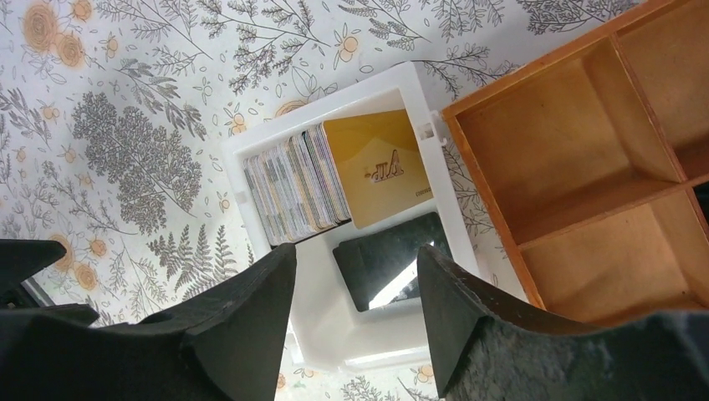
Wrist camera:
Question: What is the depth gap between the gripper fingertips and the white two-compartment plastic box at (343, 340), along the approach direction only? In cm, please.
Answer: 1.1

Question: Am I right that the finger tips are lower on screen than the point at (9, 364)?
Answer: no

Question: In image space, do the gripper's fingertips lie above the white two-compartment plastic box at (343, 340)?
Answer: yes

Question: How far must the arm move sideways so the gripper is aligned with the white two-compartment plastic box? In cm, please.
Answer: 1.0 to the left

